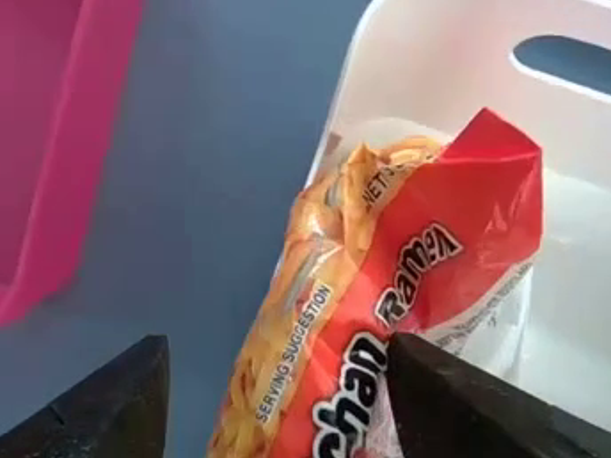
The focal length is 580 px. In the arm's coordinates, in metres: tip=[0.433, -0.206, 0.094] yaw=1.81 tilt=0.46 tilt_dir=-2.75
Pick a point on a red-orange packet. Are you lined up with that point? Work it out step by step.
Red-orange packet: pixel (377, 377)
Spot straight below the gripper: (295, 364)
Offset right in the image ≈ 0.014 m
Offset up in the image ≈ -0.001 m
Image right, in the arm's axes = (cos(yaw), sin(yaw)) = (cos(1.81), sin(1.81)) = (-0.237, 0.972)
Image up, in the arm's axes = (-sin(yaw), cos(yaw)) = (-0.972, -0.237)
Move = offset right × image right + offset up × image up = 0.014 × (-0.237, 0.972) + (-0.001) × (-0.972, -0.237) = (-0.002, 0.014) m
Target = tip + move = (0.433, -0.206) + (-0.002, 0.014) = (0.431, -0.192) m
Distance to move = √((-0.002)² + 0.014²) = 0.014 m
Lined up (within 0.02 m)? 0.014 < 0.02, so yes
